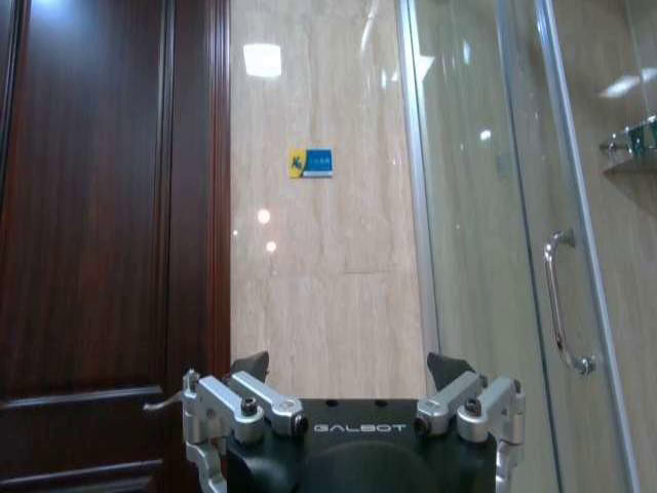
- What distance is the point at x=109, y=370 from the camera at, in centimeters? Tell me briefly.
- Looking through the camera, the point at x=109, y=370 is about 87.4 cm away.
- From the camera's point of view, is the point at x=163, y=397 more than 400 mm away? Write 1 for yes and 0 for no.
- 1
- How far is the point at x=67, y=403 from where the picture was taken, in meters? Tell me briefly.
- The point at x=67, y=403 has a depth from the camera of 0.847 m.
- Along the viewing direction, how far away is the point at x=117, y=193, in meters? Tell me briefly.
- Relative to the camera, the point at x=117, y=193 sits at a depth of 0.941 m.
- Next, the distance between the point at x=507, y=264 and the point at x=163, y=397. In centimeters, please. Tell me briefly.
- The distance from the point at x=507, y=264 to the point at x=163, y=397 is 85.3 cm.
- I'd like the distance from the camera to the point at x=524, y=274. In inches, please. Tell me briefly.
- From where the picture was taken, the point at x=524, y=274 is about 22.0 in away.
